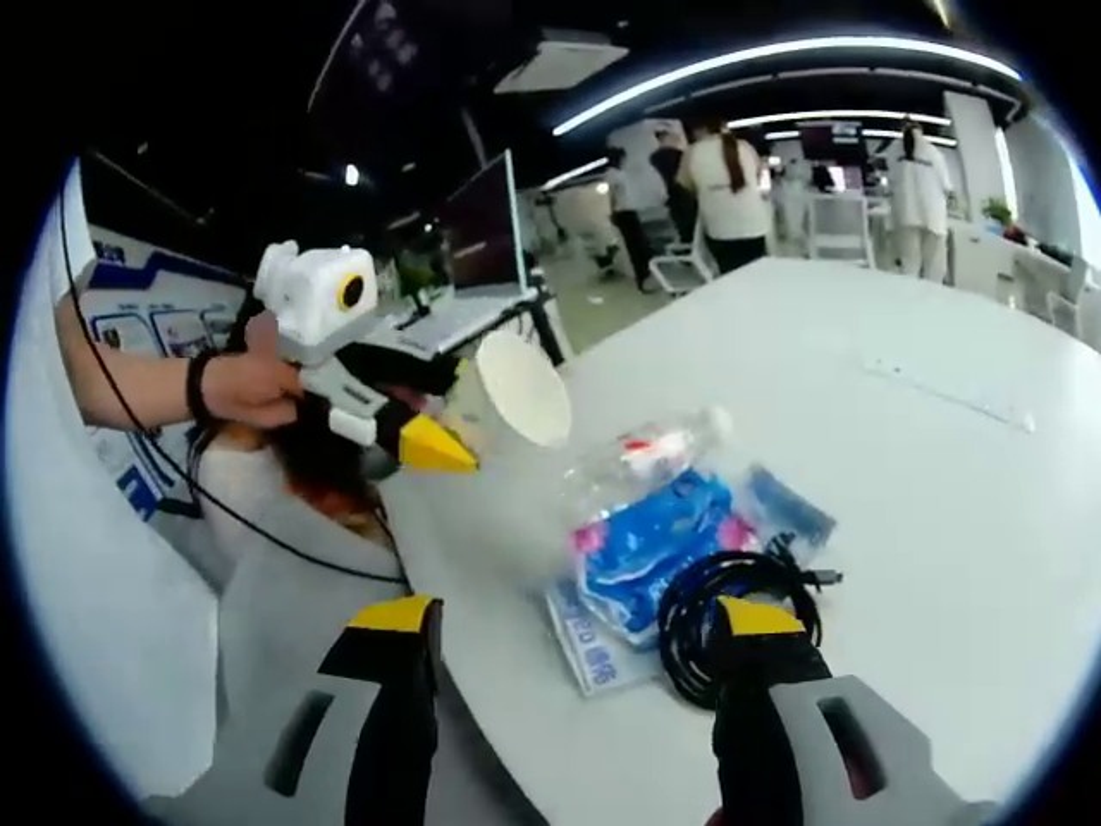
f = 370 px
* **the paper cup aperture needed (inches):** 2.7
* **the paper cup z distance from camera (inches):** 7.4
